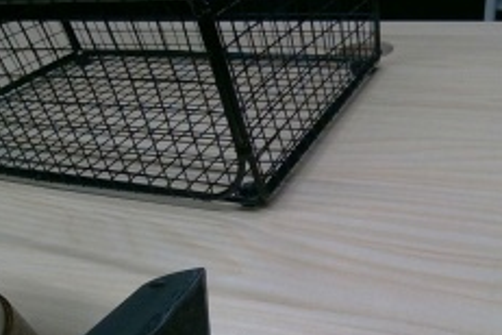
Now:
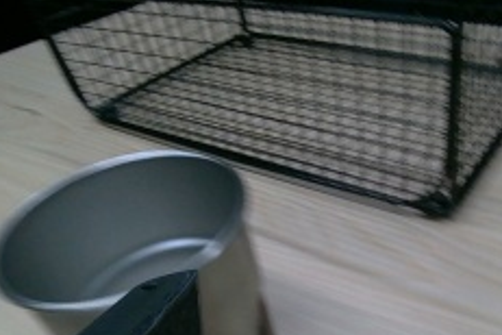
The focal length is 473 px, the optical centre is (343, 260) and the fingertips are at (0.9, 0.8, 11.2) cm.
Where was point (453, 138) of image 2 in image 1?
[235, 123]
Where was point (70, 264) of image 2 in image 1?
out of view
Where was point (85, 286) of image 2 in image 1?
out of view
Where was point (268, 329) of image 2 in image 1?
out of view
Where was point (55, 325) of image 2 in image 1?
out of view
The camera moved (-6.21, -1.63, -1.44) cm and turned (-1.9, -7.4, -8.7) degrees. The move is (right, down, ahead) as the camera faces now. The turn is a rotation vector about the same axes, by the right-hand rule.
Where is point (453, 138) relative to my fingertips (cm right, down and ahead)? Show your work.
Same point in image 1: (235, 123)
Lens distortion: small
Corrected for the turn = (235, 123) rotated by (1.9, 7.4, 8.7) degrees = (320, 98)
Disparity in x = 320 - 453 = -133 px
Pixels from centre = 320 - 343 = -23 px
Depth = (focal length * move right - pixels from centre * move ahead) / disparity = (473 * (-6.21) - (-23) * (-1.44)) / (-133) = (-2937.33 - 33.12) / (-133) = -2970.45 / (-133) = 22.3 cm
Right of the camera = (x - centre x) * depth / focal length = (453 - 343) * 22.3 / 473 = 5.2 cm
Down from the camera = (y - centre y) * depth / focal length = (138 - 260) * 22.3 / 473 = -5.8 cm
From the fingertips = (right, down, depth) - fingertips = (5.2, -5.8, 22.3) - (0.9, 0.8, 11.2) = (4.3, -6.6, 11.1) cm
Is that point where the fingertips would close? no
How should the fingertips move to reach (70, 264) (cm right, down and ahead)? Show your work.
Same point in image 1: out of view, so can't triangulate
Depth by eye: about 17.3 cm
Right of the camera = (x - centre x) * depth / focal length = (70 - 343) * 17.3 / 473 = -10.0 cm
Down from the camera = (y - centre y) * depth / focal length = (264 - 260) * 17.3 / 473 = 0.1 cm
From the fingertips = (right, down, depth) - fingertips = (-10.0, 0.1, 17.3) - (0.9, 0.8, 11.2) = (-10.9, -0.7, 6.1) cm
Is that point where the fingertips would close? no
